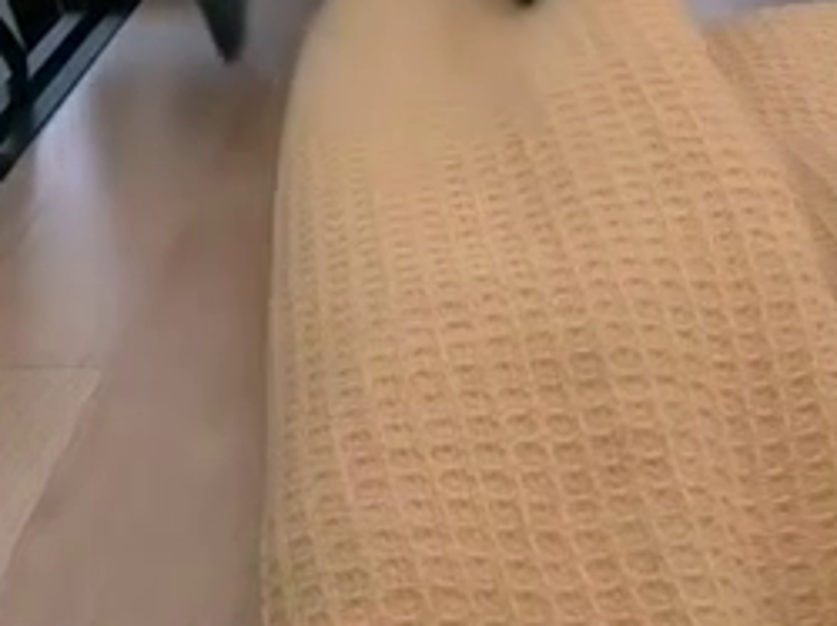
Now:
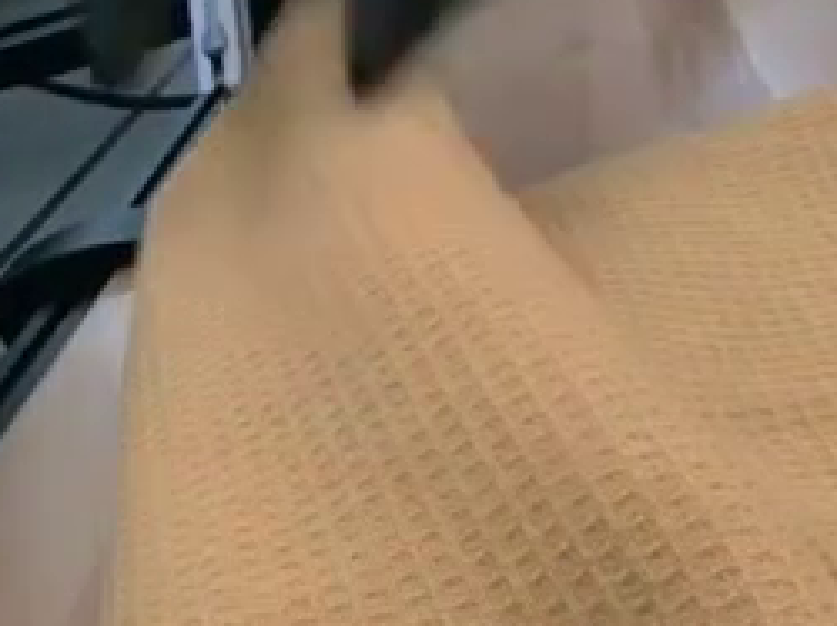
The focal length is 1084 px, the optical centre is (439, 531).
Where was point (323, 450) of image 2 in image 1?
[466, 129]
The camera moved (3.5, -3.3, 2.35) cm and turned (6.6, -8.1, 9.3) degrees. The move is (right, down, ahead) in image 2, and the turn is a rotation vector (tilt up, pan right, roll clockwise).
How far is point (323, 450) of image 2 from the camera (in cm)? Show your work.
Match in image 1: (466, 129)
Lens distortion: small
With the camera's turn undone = (466, 129) rotated by (-6.6, 8.1, -9.3) degrees = (563, 251)
Parallax in x = 563 − 323 = 240 px
Pixels from centre = 563 − 439 = 124 px
Depth = (focal length × move right − pixels from centre × move ahead) ÷ parallax = (1084 × 3.5 − 124 × 2.35) ÷ 240 = (3794 − 291.4) ÷ 240 = 3502.6 ÷ 240 = 14.6 cm
